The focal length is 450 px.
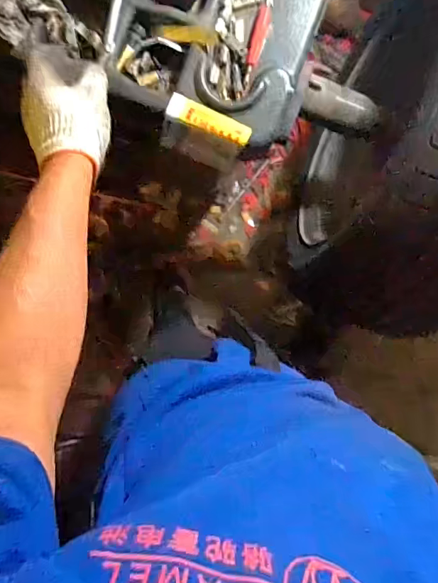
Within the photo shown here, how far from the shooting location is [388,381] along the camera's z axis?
1.38 m

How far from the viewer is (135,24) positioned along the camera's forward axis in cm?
52.4

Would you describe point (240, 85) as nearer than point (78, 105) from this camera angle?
No

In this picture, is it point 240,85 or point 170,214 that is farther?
point 170,214

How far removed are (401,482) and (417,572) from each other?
0.06 meters

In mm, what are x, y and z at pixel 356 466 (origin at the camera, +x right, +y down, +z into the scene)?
(125, 157, 424)

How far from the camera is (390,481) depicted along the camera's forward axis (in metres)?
0.41

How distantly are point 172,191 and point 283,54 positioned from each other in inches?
32.07

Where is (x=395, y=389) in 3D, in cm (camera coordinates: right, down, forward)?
(52.6, 28.6, 137.2)

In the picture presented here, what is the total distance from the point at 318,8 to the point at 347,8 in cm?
75.4

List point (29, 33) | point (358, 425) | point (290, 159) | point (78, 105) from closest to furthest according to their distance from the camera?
point (78, 105) → point (358, 425) → point (29, 33) → point (290, 159)

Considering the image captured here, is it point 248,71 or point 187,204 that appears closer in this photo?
point 248,71

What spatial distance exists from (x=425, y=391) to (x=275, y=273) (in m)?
0.55

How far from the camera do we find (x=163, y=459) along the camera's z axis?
40.7 centimetres

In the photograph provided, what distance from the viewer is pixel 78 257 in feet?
1.30

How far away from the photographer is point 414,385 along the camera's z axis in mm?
1336

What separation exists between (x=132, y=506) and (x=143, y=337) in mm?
940

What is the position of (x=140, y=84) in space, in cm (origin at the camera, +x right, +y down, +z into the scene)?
(-10.0, -26.3, 54.3)

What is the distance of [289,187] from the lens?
135.6cm

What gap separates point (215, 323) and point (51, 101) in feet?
3.25

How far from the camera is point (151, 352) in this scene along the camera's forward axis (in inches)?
51.09

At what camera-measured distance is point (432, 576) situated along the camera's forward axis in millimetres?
361

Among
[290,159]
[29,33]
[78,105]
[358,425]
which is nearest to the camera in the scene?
[78,105]
